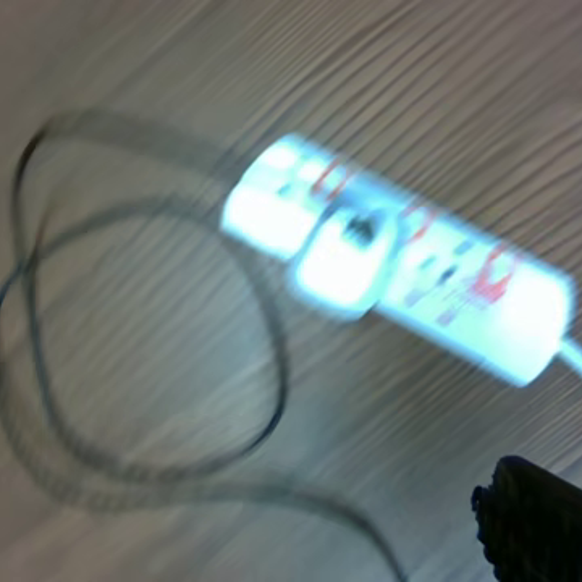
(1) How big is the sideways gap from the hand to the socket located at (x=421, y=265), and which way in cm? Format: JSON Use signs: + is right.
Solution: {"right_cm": 10.4}
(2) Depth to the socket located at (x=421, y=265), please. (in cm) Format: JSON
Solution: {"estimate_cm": 30.1}
